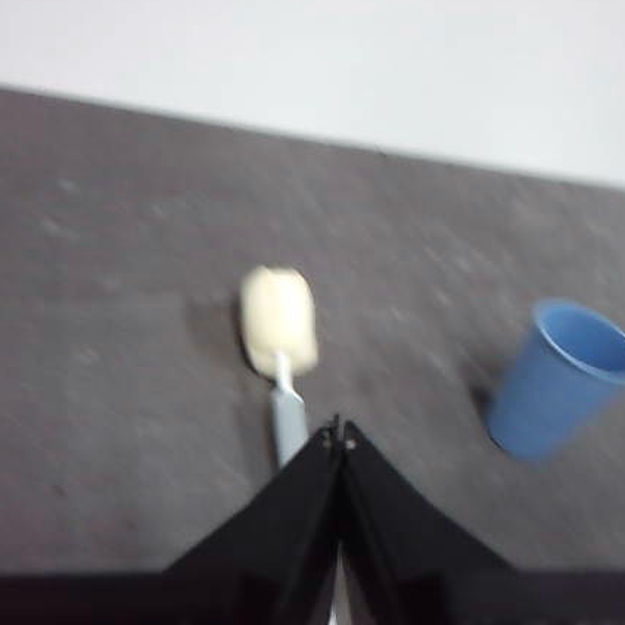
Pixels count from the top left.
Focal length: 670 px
### If you trim the photo inward from its right edge, which gets cut off first, the brush at (277, 339) or the cup at (563, 381)?
the cup

### To line up the gripper with the brush at (277, 339), which way, right or left, should the brush at (277, 339) be moved in the camera's view?
right

